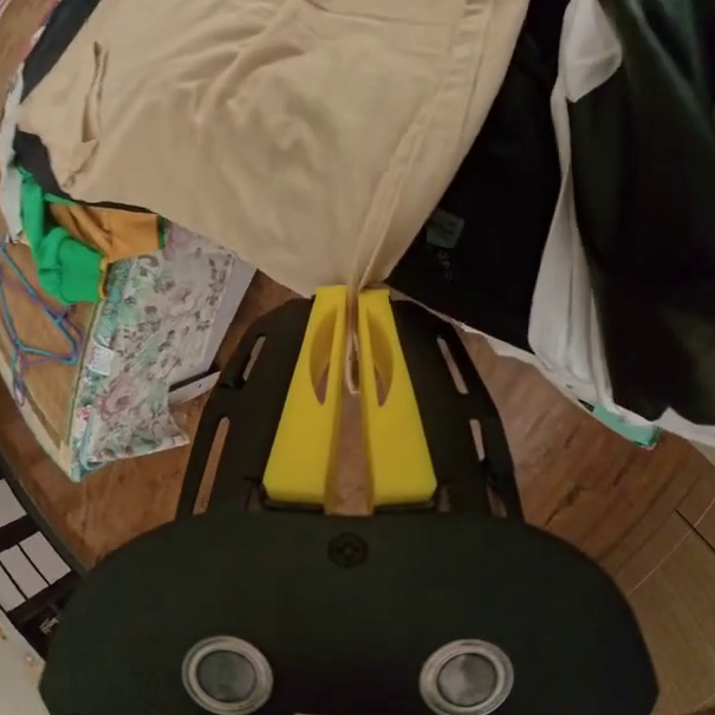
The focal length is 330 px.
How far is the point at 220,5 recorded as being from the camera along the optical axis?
20.1 centimetres

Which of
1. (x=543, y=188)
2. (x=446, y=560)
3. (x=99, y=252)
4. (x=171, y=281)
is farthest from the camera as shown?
(x=171, y=281)

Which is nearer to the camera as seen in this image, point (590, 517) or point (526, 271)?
point (526, 271)

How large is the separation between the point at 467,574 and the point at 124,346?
1.991 ft

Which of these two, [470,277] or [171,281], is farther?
[171,281]

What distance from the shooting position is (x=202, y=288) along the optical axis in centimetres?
60.2

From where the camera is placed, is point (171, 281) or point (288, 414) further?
point (171, 281)

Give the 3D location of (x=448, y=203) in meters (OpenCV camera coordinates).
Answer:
(0.062, -0.101, 0.201)

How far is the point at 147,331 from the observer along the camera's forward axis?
0.522 m

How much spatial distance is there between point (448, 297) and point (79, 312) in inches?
21.73

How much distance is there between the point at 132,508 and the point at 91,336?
1.496 metres

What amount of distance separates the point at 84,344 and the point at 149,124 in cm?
37.8

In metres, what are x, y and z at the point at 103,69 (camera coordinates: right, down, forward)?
(-0.325, -0.335, 0.232)

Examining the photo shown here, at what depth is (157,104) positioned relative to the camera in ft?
0.753

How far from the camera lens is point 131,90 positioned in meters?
0.225

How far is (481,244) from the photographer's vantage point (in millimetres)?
208

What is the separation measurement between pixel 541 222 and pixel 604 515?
1.491 m

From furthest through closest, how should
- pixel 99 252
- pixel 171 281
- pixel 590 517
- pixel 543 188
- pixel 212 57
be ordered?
1. pixel 590 517
2. pixel 171 281
3. pixel 99 252
4. pixel 212 57
5. pixel 543 188

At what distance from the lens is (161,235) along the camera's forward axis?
0.402m

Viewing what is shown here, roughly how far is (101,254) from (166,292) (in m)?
0.173

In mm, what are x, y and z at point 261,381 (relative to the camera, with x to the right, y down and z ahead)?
(-25, 7, 87)

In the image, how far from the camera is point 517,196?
0.602 ft

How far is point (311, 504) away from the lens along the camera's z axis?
0.067m
